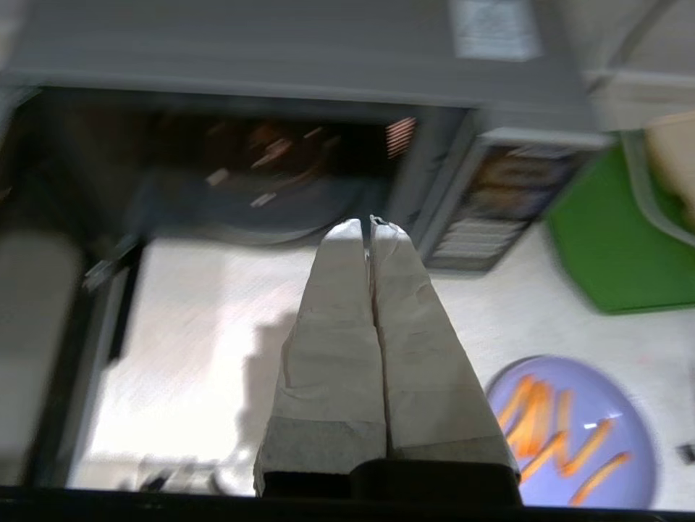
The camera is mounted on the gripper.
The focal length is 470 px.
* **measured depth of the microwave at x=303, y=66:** 0.389 m
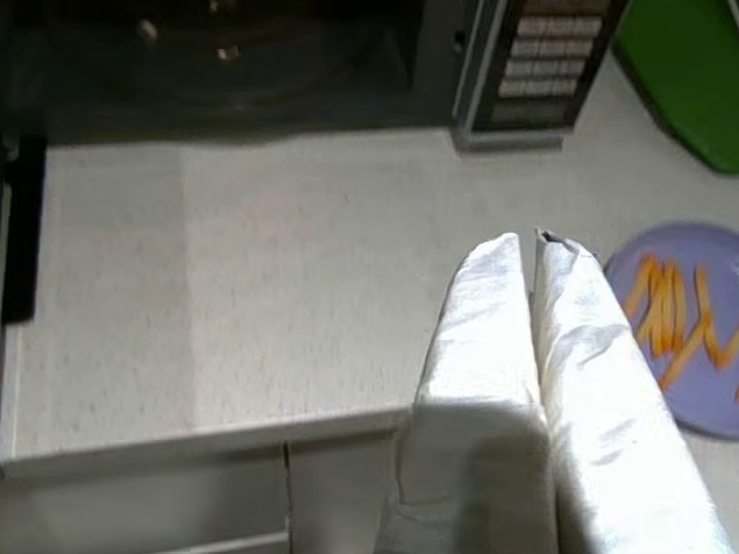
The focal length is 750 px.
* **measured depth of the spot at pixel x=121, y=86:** 0.621 m
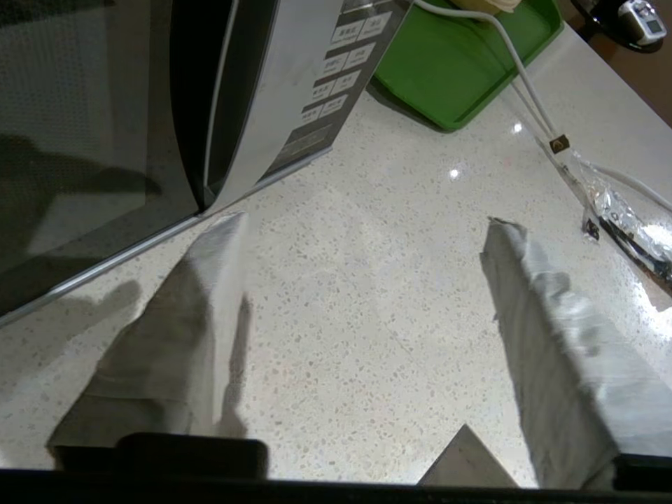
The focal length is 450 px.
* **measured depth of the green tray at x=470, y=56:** 0.509 m
